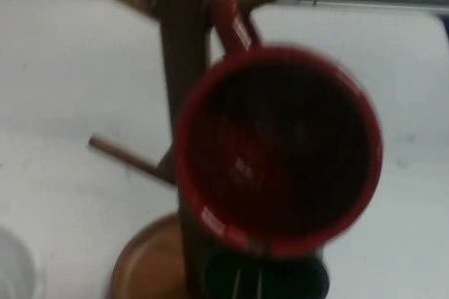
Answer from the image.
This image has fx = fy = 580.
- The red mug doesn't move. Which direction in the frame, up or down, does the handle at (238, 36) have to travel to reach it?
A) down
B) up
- A
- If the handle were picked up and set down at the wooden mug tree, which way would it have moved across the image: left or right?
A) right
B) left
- B
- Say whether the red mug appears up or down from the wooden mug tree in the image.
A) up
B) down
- A
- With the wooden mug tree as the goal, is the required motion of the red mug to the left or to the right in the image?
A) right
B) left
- B
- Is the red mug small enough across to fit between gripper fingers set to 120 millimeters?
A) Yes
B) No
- A
